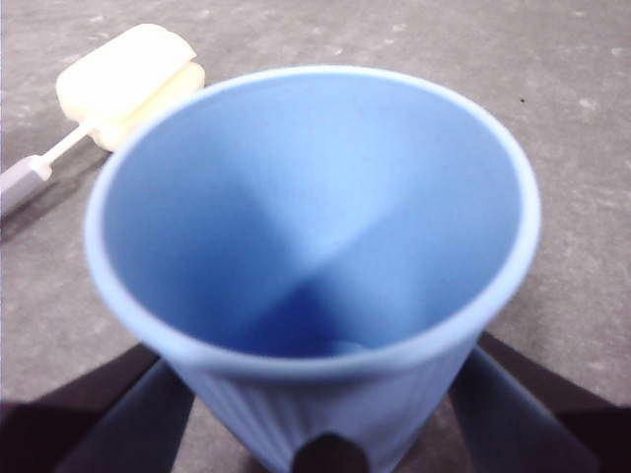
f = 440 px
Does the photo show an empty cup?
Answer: Yes
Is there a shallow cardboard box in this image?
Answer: No
